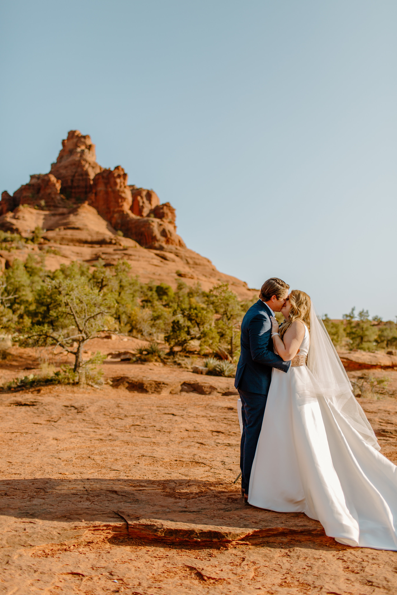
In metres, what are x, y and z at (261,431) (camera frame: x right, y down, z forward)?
(0.62, 1.32, 3.71)

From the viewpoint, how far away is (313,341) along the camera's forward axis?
12.9 ft

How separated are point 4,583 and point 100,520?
3.21ft

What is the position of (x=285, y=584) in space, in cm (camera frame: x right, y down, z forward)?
(56, 187, 244)

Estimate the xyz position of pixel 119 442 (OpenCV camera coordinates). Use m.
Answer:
(-1.35, 2.47, 6.40)

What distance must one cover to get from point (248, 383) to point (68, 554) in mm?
2089

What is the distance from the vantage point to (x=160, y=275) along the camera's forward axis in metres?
63.3

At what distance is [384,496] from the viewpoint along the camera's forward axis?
329 centimetres

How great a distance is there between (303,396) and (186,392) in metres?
7.77

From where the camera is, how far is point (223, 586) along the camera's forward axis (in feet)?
7.95

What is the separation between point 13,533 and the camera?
9.80ft

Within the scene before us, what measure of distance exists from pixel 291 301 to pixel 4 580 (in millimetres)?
3184

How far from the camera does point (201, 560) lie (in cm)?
276

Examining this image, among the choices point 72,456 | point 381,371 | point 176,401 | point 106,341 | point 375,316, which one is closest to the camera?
point 72,456

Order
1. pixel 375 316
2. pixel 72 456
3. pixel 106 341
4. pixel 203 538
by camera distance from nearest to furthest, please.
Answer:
1. pixel 203 538
2. pixel 72 456
3. pixel 106 341
4. pixel 375 316

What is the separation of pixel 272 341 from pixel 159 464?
107 inches

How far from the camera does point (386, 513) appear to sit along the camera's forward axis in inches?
122

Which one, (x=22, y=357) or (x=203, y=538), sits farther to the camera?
(x=22, y=357)

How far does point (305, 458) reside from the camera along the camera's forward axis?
3.39 m

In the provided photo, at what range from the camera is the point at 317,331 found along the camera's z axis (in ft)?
13.0

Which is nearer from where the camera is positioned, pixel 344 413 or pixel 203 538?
pixel 203 538

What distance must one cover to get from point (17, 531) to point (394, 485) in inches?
126

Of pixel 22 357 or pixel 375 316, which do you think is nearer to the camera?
pixel 22 357
